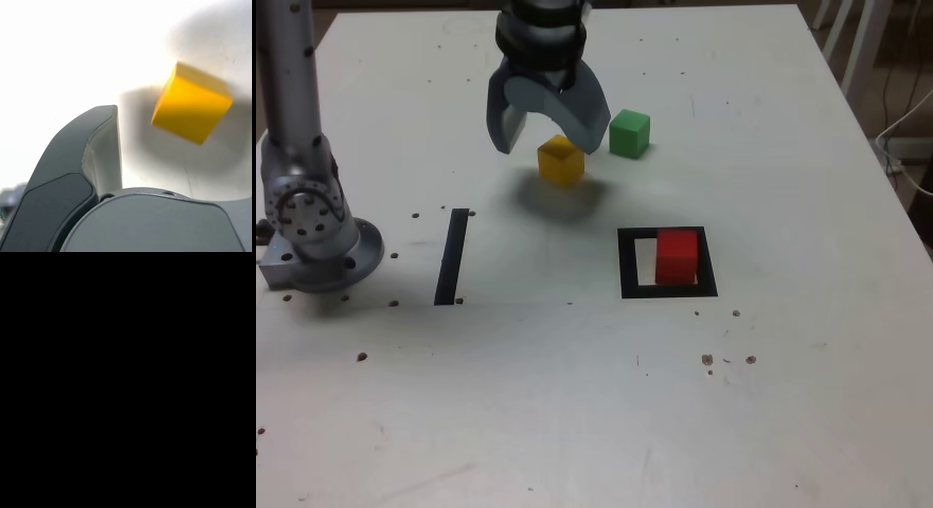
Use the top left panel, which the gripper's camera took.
The yellow cube at (191, 103) vs the point at (246, 148): is the first one farther from the camera?
no
I need to know which is nearer the camera, the point at (172, 60) or the point at (123, 158).
the point at (172, 60)
what is distance between the point at (172, 60) and the yellow cube at (191, 103)
52 millimeters
Distance of the point at (88, 51) from camera < 300 millimeters?
yes
Range to the point at (88, 34)?
170 millimeters
Out of the point at (55, 152) and the point at (202, 138), which one is the farther away?
the point at (202, 138)
What's the as-the-crow-flies distance from the point at (246, 148) to the point at (123, 158)?
120 millimeters
